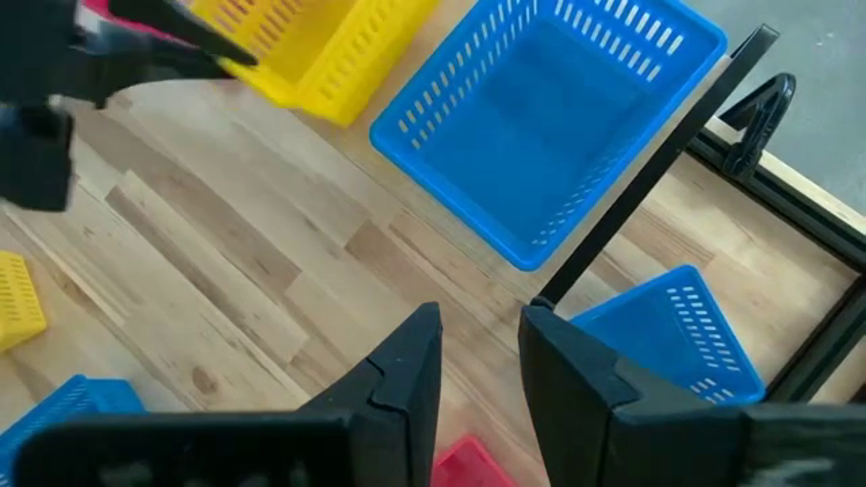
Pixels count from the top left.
Which way and how far, horizontally and vertically, to line the fingers up with the blue basket located at (555,110)?
(A) left: 6 cm and down: 4 cm
(B) right: 6 cm and up: 4 cm
(C) left: 6 cm and up: 4 cm
(D) right: 6 cm and down: 4 cm
Answer:
(B)
How much farther forward along the approach axis is the blue basket located at (555,110) than the fingertips?
(A) 19 cm
(B) 10 cm
(C) 36 cm
Answer:
(A)
